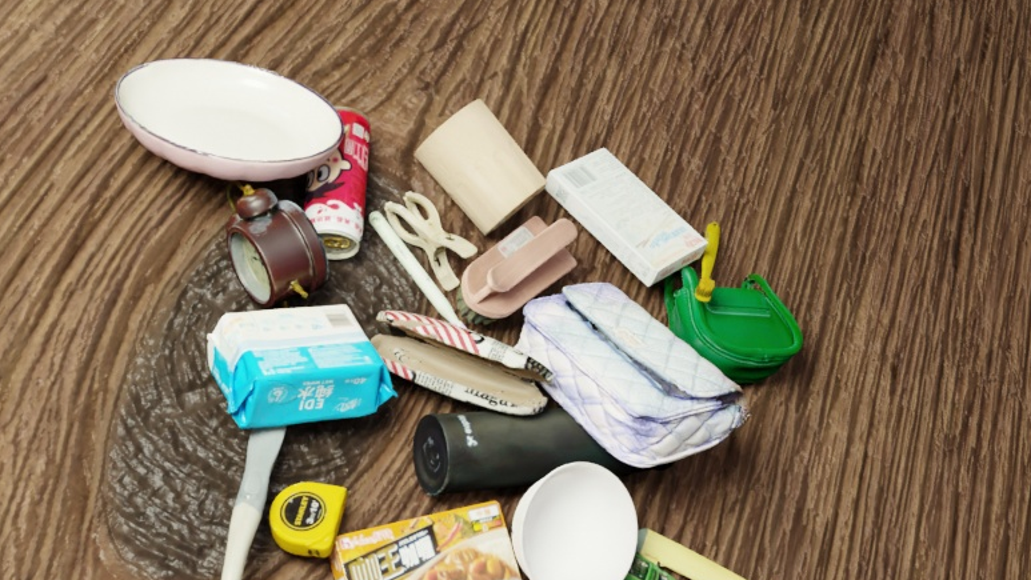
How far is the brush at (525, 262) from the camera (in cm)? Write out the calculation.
Edges: (466, 307), (575, 226)
Real size parallel to the image plane ≈ 12.5 cm
Size in pixels = √((575 - 466)² + (307 - 226)²) = 136 px
Focal length ≈ 1220 px
Distance from the camera = focal length × real size / size in pixels = 1220 × 12.5 / 136 = 112.1 cm
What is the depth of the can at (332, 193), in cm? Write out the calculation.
Edges: (341, 108), (330, 260)
Real size parallel to the image plane ≈ 13.8 cm
Size in pixels = √((341 - 330)² + (260 - 108)²) = 152 px
Distance from the camera = focal length × real size / size in pixels = 1220 × 13.8 / 152 = 110.8 cm
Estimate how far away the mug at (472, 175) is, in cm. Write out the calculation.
Edges: (444, 122), (518, 210)
Real size parallel to the image plane ≈ 11.2 cm
Size in pixels = √((518 - 444)² + (210 - 122)²) = 115 px
Distance from the camera = focal length × real size / size in pixels = 1220 × 11.2 / 115 = 118.8 cm
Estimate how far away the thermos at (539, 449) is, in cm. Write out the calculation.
Edges: (420, 484), (638, 469)
Real size parallel to the image plane ≈ 19.5 cm
Size in pixels = √((638 - 420)² + (484 - 469)²) = 219 px
Distance from the camera = focal length × real size / size in pixels = 1220 × 19.5 / 219 = 108.6 cm
